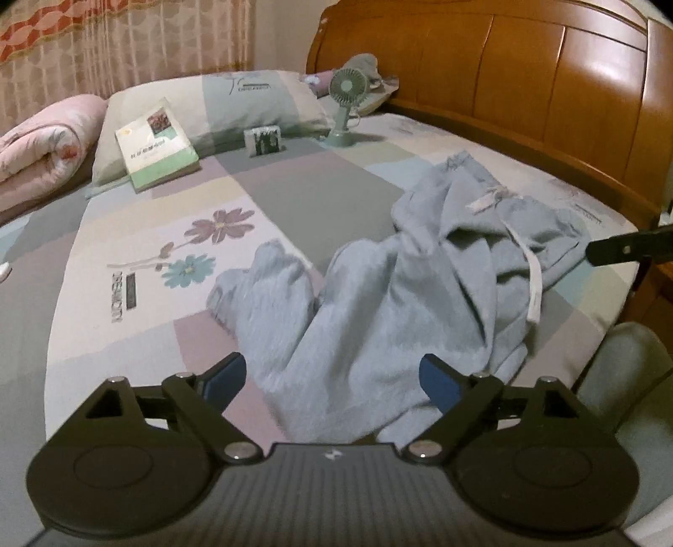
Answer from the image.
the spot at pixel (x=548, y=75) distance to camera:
0.56 m.
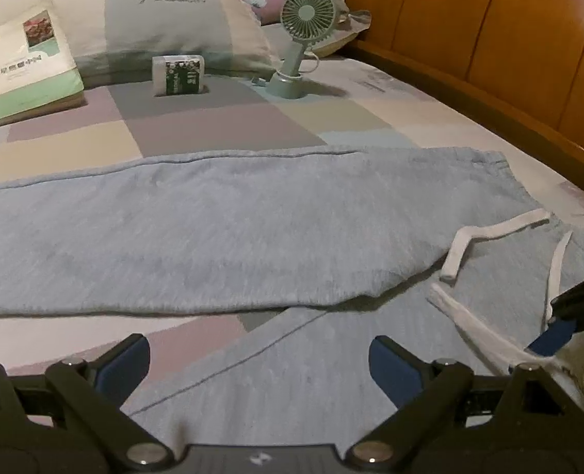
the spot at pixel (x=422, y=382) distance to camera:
0.10 m.
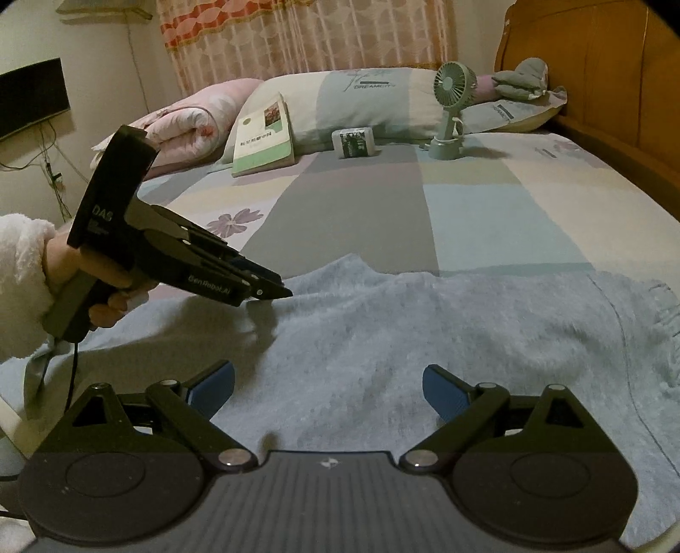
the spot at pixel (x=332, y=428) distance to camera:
0.18 m.
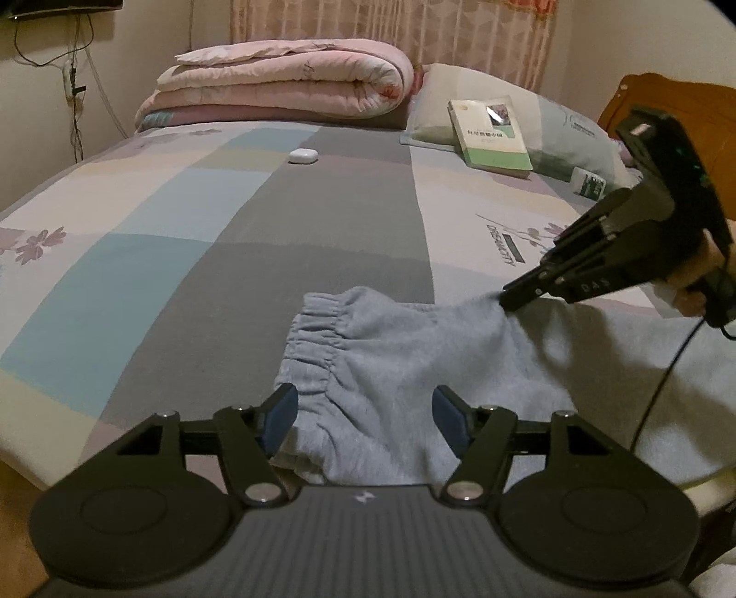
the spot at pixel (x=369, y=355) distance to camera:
0.21 m.
